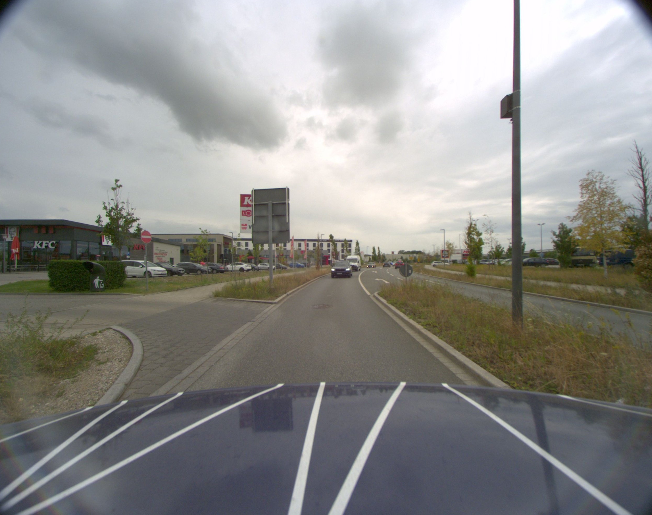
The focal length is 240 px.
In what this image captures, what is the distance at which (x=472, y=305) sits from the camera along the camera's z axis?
741cm

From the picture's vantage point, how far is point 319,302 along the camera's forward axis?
31.2 feet

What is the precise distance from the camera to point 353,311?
25.3 feet

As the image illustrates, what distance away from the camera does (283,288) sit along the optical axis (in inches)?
493

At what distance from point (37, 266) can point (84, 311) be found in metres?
39.4

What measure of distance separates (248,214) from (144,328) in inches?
2422

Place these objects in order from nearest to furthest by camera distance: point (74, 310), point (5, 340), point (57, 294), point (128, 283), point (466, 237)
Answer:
1. point (5, 340)
2. point (74, 310)
3. point (57, 294)
4. point (128, 283)
5. point (466, 237)

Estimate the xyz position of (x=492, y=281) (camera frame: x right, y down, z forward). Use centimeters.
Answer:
(1212, 176, 1735)

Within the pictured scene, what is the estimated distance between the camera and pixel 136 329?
5737mm

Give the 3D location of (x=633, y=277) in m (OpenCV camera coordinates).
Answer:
(10.62, 0.69, 8.31)

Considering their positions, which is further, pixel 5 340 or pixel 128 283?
pixel 128 283

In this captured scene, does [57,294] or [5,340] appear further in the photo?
[57,294]

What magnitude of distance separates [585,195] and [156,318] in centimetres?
2432

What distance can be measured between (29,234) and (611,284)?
58223 millimetres

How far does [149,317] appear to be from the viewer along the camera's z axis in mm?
6787

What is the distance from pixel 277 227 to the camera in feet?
49.4

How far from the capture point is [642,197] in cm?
802

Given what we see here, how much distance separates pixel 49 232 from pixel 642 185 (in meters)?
52.7

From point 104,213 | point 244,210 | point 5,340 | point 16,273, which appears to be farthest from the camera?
point 244,210

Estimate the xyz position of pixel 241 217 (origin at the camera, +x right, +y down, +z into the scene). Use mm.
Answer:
(-22513, -10524, 63324)

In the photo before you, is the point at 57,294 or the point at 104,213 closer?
the point at 57,294

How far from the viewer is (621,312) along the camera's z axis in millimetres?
7486

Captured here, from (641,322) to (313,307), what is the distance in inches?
370
